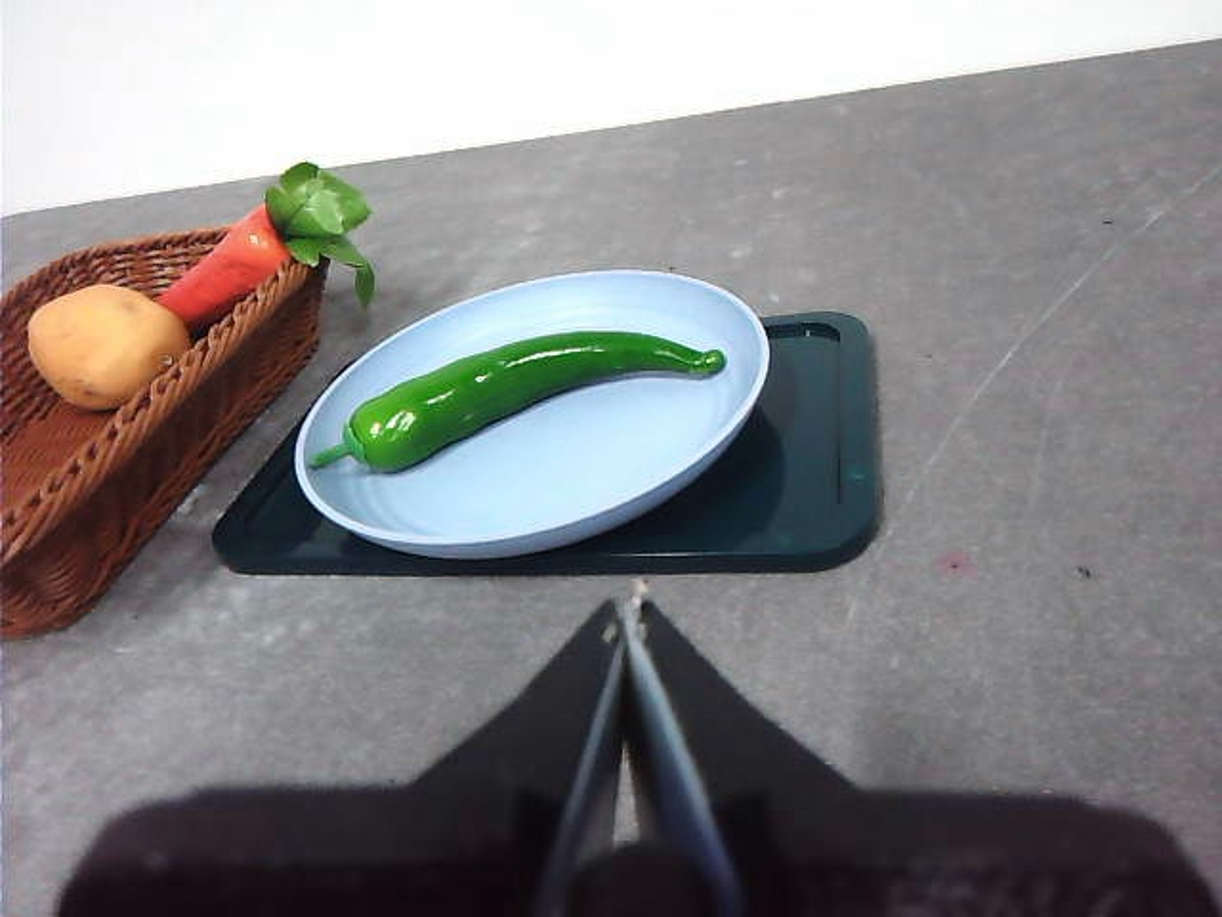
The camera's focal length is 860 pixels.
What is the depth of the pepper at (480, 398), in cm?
36.0
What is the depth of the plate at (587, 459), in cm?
32.8
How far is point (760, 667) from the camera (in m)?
0.258
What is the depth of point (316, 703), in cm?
28.0
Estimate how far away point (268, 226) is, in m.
0.446
